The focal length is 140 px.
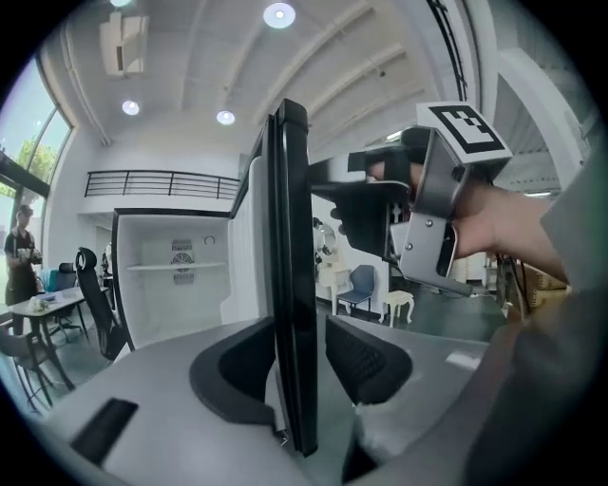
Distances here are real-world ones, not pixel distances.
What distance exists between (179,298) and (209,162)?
535.1 cm

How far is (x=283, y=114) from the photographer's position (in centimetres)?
10.8

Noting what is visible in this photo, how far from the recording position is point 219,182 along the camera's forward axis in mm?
4241

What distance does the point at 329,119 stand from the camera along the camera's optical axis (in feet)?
14.970

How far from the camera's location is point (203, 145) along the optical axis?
3.818 m

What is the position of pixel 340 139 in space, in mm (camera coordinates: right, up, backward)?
(1698, 4741, -5498)

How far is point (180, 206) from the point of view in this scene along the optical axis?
349.3 cm

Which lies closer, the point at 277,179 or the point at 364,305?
the point at 277,179

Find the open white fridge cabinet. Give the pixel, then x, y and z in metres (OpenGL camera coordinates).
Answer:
[171, 284], at (-0.567, -0.174, -0.481)

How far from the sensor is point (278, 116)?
11.2cm

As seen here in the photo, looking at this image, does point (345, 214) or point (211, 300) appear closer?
point (345, 214)

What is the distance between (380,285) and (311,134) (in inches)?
253.33

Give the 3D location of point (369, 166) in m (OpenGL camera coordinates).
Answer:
(0.056, 0.065, -0.106)

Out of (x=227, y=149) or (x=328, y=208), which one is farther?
(x=227, y=149)

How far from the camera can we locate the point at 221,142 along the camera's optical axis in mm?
4201

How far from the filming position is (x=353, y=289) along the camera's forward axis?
2138 millimetres

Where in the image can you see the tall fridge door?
(291, 237)

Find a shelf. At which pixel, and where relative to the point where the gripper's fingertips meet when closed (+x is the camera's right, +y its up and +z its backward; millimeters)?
(176, 266), offset (-542, -40, -378)

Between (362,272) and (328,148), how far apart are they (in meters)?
6.450

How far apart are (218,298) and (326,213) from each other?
236.0 cm
